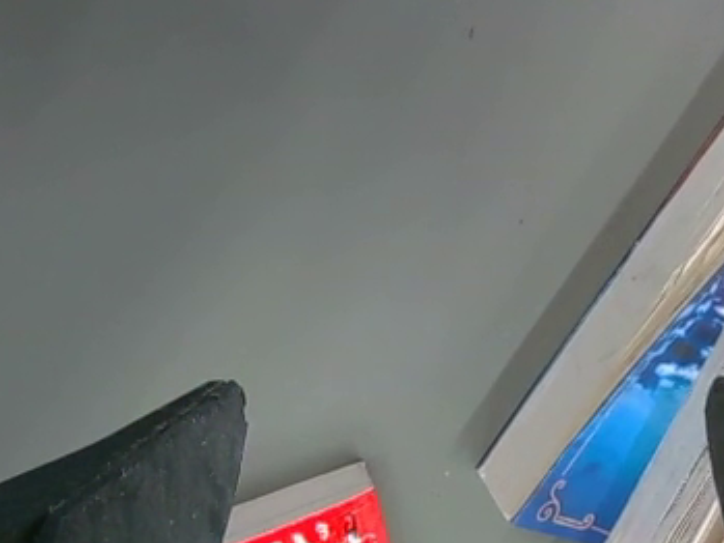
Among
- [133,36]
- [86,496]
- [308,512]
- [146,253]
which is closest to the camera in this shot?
[86,496]

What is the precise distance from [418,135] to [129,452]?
0.509 feet

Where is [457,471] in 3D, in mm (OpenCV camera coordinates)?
(35, 73, 293)

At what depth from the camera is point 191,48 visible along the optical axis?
218 mm

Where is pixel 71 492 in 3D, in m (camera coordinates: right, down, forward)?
(-0.033, 0.025, 0.096)

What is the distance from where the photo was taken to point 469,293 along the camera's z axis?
0.878 feet

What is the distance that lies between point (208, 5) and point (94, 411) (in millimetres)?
120

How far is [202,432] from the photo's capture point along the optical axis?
0.429 feet

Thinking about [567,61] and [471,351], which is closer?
[567,61]

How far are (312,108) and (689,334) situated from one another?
0.480 ft

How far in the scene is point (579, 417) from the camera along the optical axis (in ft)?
0.867

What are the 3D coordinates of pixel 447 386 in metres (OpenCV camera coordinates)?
(0.030, 0.040, 0.278)

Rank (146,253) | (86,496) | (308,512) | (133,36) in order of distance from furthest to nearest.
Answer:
1. (308,512)
2. (146,253)
3. (133,36)
4. (86,496)

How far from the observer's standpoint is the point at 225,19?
0.218 meters

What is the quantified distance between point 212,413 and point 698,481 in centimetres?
19.4

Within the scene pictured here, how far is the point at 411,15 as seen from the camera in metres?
0.229

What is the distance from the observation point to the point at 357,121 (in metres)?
0.236

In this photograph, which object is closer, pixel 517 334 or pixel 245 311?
pixel 245 311

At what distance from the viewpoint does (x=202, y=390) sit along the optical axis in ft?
0.464

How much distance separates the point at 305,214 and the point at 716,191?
0.445ft

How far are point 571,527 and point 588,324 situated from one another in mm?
74

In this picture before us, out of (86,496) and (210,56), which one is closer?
(86,496)

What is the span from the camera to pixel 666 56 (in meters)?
0.256
